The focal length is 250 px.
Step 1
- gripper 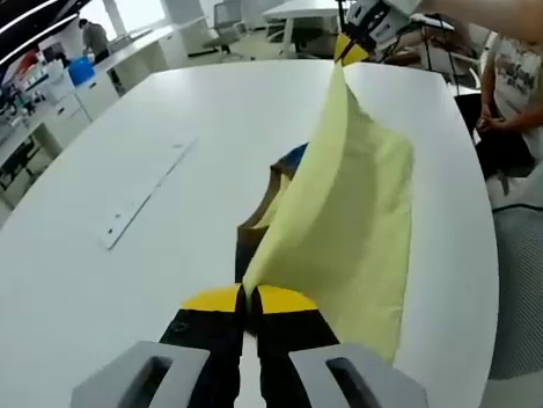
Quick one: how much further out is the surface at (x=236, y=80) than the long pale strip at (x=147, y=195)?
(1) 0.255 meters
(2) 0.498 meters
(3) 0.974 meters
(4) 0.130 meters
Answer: (1)
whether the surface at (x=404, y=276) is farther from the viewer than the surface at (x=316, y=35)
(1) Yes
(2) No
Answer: (2)
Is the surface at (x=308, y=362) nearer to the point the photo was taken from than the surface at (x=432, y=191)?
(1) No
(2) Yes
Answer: (2)
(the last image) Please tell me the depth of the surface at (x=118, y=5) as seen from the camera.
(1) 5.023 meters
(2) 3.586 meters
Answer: (2)
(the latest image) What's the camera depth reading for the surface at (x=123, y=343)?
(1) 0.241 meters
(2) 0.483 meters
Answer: (1)
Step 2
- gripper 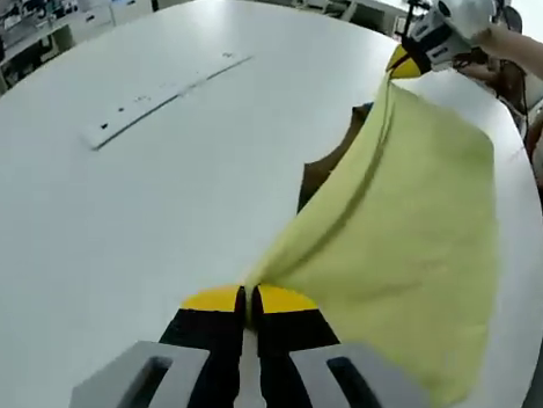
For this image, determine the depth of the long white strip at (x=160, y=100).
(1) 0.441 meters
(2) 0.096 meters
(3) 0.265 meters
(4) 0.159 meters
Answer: (3)
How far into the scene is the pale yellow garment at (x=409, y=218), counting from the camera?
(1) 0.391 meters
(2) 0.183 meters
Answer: (2)
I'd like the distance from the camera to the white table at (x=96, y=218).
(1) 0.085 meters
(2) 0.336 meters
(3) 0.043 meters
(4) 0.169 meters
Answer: (4)
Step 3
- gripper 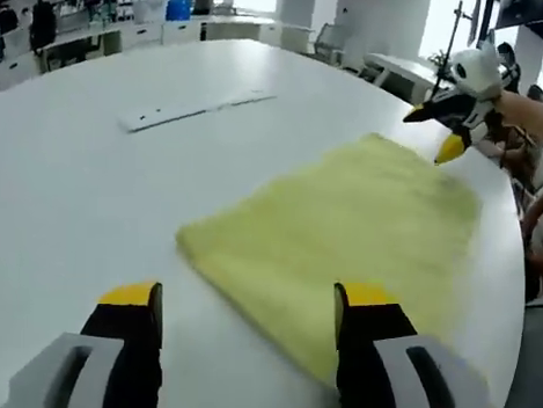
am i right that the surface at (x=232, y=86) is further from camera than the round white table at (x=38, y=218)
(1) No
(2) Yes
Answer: (2)
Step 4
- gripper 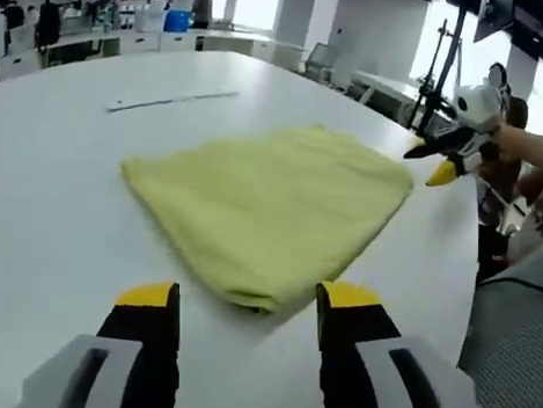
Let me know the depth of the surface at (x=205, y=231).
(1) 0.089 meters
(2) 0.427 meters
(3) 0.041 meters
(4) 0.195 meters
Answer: (4)
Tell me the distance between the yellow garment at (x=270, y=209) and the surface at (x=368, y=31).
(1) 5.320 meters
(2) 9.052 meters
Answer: (1)
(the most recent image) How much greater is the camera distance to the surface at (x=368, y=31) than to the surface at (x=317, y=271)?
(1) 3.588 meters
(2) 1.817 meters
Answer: (1)
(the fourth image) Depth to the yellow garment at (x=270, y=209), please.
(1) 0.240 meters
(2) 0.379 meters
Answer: (1)
